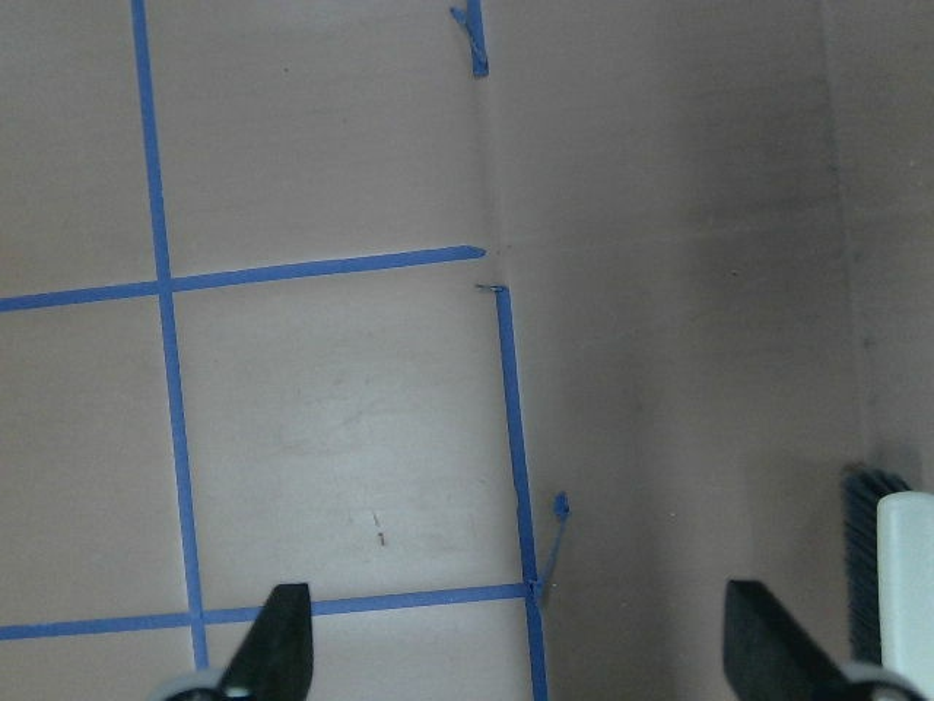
- How far do I need to slide sideways to line up with the white brush handle at x=907, y=511?
- 24.8 centimeters to the right
- remaining end effector advance to the white brush handle at x=907, y=511?
- 24.1 centimeters
